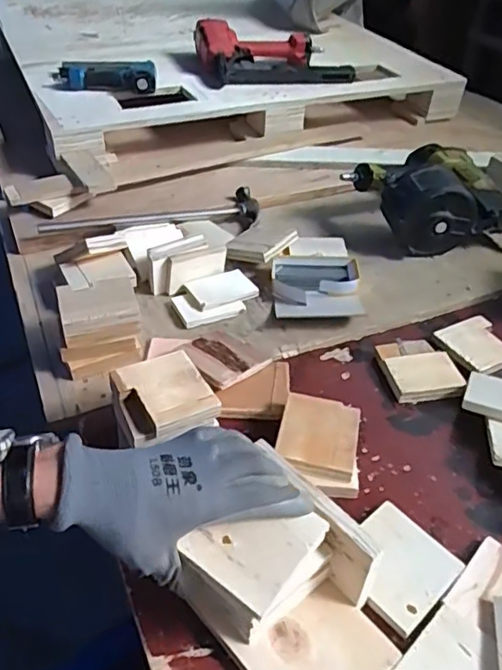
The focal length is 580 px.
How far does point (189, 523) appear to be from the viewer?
42.5 centimetres

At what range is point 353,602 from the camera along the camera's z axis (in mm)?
508

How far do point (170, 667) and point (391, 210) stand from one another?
70.4 centimetres

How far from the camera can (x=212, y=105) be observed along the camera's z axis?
3.531 feet

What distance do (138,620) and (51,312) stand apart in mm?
432

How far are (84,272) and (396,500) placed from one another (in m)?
0.507

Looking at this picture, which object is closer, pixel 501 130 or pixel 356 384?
pixel 356 384

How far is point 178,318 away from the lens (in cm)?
79.7

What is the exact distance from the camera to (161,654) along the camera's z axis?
0.480 m

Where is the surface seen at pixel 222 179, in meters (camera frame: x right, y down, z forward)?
(-0.052, -0.284, 1.054)

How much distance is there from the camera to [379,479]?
0.621m

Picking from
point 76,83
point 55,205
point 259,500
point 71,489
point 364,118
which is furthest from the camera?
point 364,118

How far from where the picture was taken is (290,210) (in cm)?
102.8

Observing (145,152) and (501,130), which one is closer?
(145,152)

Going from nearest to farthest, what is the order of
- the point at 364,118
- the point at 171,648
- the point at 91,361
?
the point at 171,648 → the point at 91,361 → the point at 364,118

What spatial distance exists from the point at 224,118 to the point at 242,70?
0.149m

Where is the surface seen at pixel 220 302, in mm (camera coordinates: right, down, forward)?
(-42, -45, 806)

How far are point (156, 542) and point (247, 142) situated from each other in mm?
861

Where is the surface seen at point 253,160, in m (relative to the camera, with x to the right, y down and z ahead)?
(0.005, -0.327, 1.081)

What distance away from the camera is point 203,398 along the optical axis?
0.575 meters

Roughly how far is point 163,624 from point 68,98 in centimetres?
95.3

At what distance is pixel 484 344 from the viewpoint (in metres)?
0.771
